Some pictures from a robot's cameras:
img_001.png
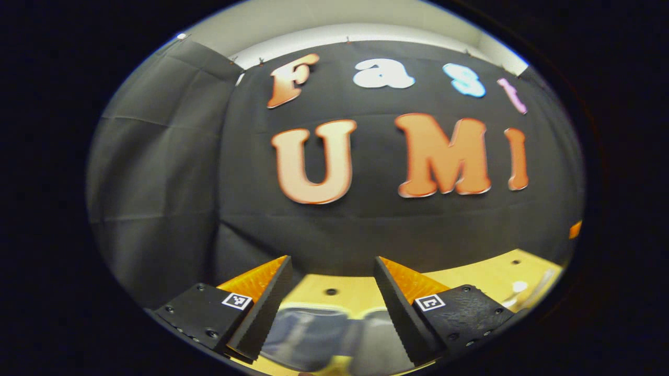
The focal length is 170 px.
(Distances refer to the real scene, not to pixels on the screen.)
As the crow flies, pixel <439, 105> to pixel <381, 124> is 26.7 centimetres.
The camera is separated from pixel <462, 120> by 43.9 centimetres.
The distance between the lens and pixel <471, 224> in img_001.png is 50.1 centimetres.
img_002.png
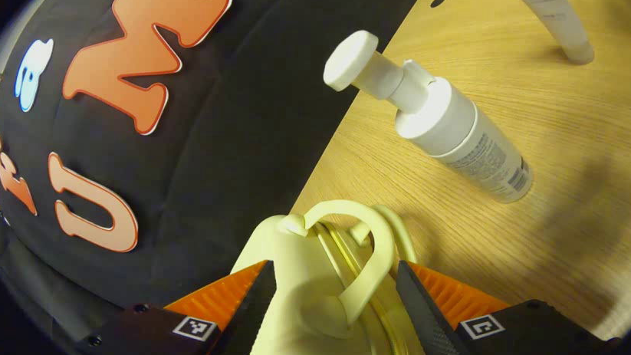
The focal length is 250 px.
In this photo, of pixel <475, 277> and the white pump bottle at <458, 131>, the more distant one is pixel <475, 277>.
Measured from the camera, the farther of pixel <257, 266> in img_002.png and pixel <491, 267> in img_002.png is pixel <491, 267> in img_002.png.
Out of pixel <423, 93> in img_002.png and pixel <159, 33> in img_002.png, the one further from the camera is pixel <159, 33> in img_002.png.
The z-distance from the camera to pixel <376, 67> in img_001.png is 49.3 centimetres.
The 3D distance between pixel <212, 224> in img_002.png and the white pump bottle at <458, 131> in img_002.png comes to 63.6 centimetres.
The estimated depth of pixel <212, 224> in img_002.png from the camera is 61.8 centimetres.
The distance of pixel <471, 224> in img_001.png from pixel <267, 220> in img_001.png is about 86.2 centimetres.
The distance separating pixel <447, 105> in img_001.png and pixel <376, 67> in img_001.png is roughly 33.5 centimetres.
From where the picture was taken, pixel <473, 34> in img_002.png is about 31.5 centimetres away.
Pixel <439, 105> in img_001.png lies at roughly 46.1 centimetres from the camera.
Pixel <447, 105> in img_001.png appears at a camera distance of 45.4 centimetres.
